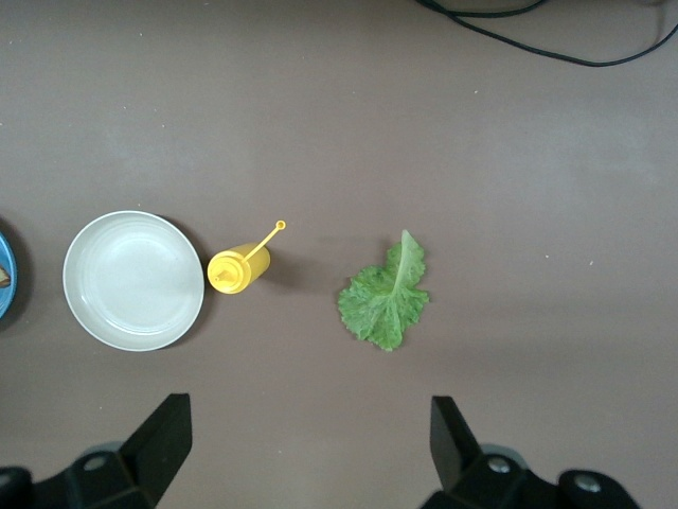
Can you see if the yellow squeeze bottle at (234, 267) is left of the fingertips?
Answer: Yes.
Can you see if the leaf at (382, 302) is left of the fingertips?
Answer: No.
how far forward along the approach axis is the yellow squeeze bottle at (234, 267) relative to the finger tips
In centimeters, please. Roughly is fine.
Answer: Approximately 27 cm.
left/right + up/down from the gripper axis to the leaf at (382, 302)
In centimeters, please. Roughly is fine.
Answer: Move 7 cm right and 5 cm down.
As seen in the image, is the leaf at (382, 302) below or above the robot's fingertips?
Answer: The leaf at (382, 302) appears above the robot's fingertips in the image.
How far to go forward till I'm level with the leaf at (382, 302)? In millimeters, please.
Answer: Around 402 mm to go.
